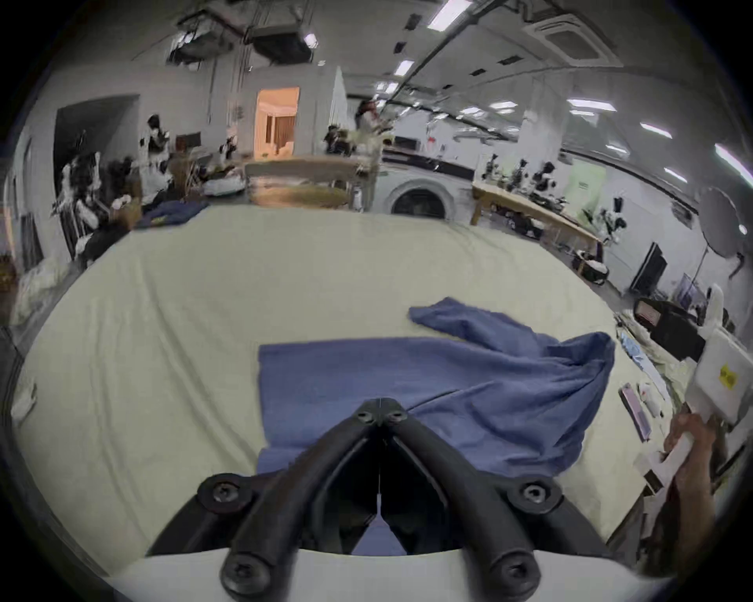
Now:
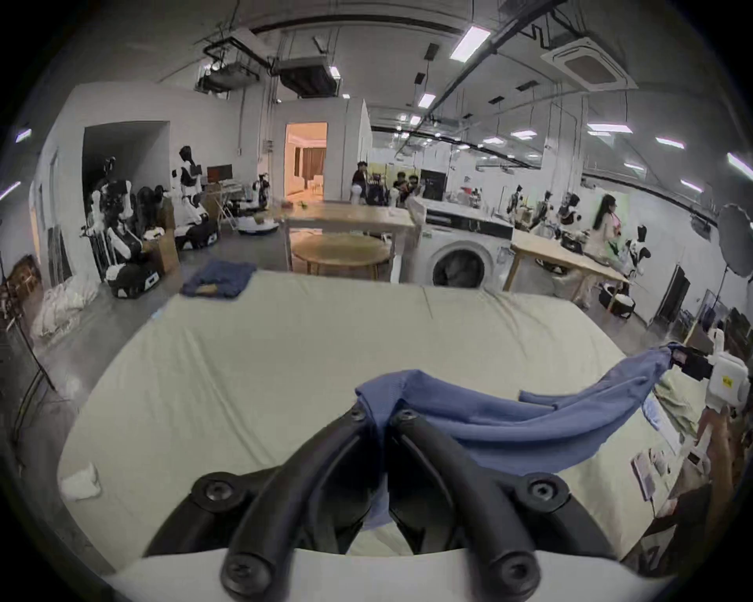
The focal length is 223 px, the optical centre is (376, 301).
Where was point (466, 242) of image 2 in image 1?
[425, 181]
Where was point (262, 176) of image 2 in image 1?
[230, 140]
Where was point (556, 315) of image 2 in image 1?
[521, 251]
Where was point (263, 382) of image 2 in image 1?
[187, 278]
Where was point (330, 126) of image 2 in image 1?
[302, 91]
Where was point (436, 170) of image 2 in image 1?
[411, 137]
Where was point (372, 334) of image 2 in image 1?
[308, 241]
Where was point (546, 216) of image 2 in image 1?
[520, 183]
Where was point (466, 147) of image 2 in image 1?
[444, 116]
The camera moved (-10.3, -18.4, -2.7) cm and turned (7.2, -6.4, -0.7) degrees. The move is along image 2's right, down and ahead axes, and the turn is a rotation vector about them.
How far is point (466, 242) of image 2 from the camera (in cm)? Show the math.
Match in image 1: (425, 181)
Lens distortion: too large to triangulate
Depth ≈ 120.6 cm
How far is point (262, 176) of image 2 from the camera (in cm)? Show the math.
Match in image 1: (230, 140)
Lens distortion: too large to triangulate
Depth ≈ 284.8 cm
